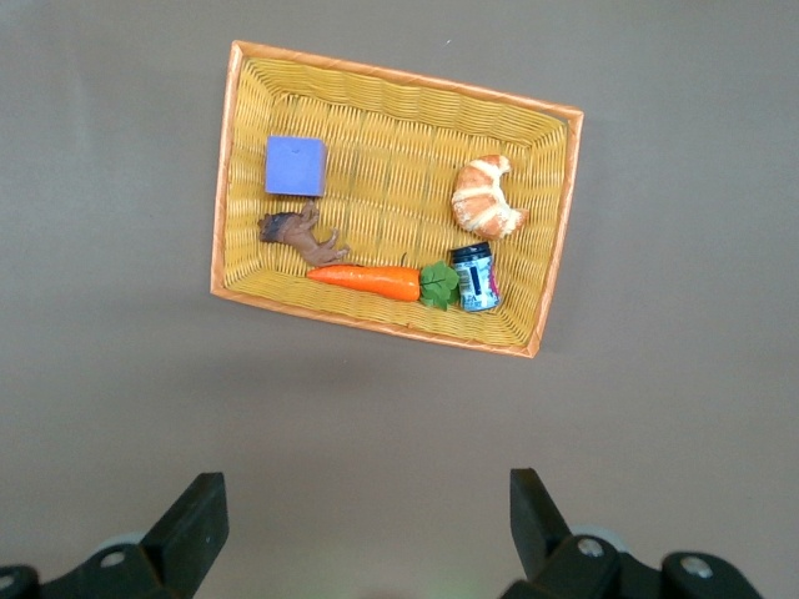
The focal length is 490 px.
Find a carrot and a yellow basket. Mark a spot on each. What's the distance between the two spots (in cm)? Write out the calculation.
Carrot: at (365, 280), depth ~ 59.4 cm
Yellow basket: at (242, 162), depth ~ 55.6 cm
Gap in the image plane ~ 19.3 cm
Depth gap = 59.4 - 55.6 = 3.8 cm
Distance = sqrt(gap in the image plane**2 + depth gap**2) = sqrt(19.3**2 + 3.8**2) = 19.7 cm
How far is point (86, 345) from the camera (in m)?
0.629
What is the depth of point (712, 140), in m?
0.584
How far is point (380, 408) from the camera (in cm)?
63.5
